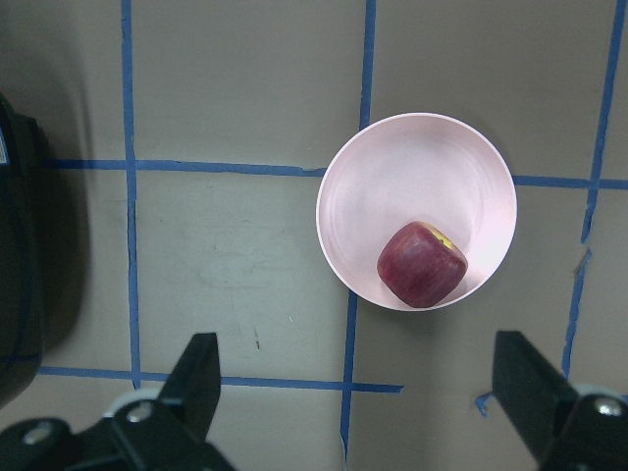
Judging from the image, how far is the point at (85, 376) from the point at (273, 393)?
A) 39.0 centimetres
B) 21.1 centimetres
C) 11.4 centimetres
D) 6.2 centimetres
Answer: B
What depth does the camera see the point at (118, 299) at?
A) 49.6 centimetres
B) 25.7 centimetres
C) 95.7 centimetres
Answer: A
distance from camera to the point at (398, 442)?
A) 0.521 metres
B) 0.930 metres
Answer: A
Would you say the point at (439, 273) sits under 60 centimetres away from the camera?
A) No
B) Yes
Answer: B
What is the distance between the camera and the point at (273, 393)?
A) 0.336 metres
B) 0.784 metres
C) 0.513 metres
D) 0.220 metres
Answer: C
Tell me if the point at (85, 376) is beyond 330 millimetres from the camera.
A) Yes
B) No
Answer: A
